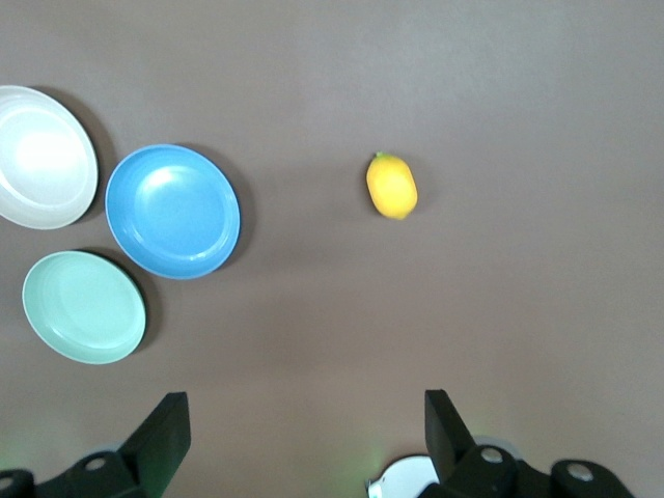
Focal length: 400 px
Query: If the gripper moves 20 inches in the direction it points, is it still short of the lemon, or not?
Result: no
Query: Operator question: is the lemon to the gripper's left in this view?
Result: no
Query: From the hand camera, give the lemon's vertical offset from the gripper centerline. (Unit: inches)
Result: Estimate: 4.1 inches up.
